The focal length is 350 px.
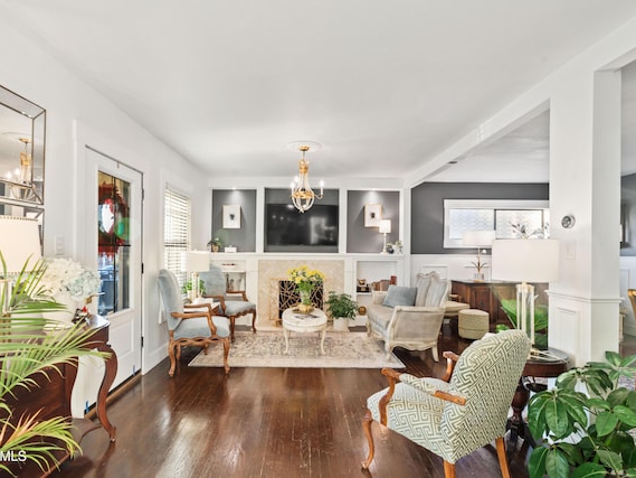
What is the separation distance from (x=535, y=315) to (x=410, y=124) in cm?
209

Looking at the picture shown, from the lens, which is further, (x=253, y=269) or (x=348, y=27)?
(x=253, y=269)

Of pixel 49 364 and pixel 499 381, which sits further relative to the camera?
pixel 499 381

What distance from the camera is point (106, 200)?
3110mm

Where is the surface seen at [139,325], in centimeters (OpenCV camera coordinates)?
(-191, 92, 366)

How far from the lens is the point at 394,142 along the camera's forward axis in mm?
4190

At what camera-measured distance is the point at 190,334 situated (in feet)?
12.5

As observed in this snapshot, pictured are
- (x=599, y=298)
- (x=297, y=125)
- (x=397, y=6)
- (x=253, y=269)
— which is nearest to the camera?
(x=397, y=6)

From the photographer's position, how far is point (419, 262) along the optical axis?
21.5ft

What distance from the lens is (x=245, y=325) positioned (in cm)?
612

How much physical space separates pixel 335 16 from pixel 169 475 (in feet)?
9.25

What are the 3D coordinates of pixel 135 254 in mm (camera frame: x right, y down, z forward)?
(-1922, 164, 3605)

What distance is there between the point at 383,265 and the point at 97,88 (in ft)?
16.7

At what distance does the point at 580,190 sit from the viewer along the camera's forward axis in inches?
89.9

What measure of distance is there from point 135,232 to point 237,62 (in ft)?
7.11

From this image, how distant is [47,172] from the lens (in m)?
2.33

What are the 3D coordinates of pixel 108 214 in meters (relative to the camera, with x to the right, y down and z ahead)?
(-1.93, -0.23, 3.15)

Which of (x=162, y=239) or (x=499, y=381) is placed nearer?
(x=499, y=381)

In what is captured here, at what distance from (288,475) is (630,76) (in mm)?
3686

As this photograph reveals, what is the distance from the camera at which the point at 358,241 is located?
647cm

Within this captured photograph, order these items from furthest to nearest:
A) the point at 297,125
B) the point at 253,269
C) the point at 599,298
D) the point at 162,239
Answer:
the point at 253,269 → the point at 162,239 → the point at 297,125 → the point at 599,298

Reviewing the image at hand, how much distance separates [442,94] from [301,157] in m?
2.29

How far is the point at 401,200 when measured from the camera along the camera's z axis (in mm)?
6342
